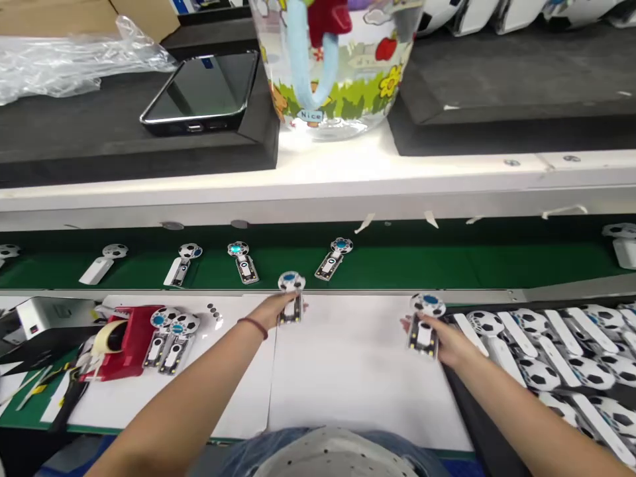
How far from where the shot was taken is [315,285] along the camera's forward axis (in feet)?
2.235

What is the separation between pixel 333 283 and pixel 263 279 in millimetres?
231

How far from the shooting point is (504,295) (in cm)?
58.3

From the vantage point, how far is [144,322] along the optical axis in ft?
1.615

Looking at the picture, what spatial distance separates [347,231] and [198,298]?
1.671 feet

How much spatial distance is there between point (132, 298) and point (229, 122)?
75.3cm

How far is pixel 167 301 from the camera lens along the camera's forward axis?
56.9 cm

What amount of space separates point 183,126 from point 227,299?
57.6cm

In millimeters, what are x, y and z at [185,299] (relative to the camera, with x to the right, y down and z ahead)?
(-386, 236, 576)

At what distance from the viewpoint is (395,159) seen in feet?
0.454

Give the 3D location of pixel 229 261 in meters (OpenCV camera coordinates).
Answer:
(-0.296, 0.104, 0.673)

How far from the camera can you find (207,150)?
11.7 centimetres

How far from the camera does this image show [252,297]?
0.582m

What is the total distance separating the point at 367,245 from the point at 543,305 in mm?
460

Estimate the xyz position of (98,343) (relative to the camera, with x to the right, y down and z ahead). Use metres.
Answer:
(-0.493, 0.314, 0.426)

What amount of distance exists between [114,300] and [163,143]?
779 mm

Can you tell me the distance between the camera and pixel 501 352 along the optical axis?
46.4cm

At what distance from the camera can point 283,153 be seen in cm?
14.8
